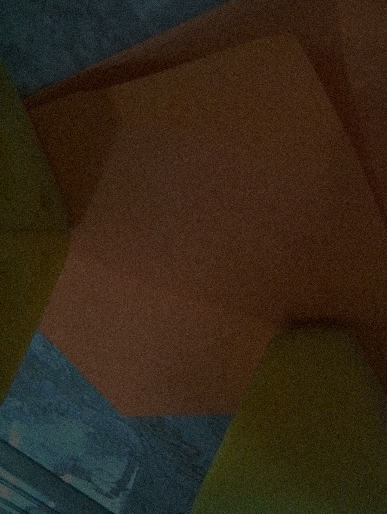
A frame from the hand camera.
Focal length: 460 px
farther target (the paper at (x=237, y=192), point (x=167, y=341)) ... point (x=167, y=341)
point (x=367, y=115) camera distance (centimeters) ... 6
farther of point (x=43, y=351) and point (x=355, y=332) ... point (x=43, y=351)
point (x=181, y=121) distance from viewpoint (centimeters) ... 7
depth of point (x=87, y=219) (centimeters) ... 9
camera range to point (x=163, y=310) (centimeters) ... 10
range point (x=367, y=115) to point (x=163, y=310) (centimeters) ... 6
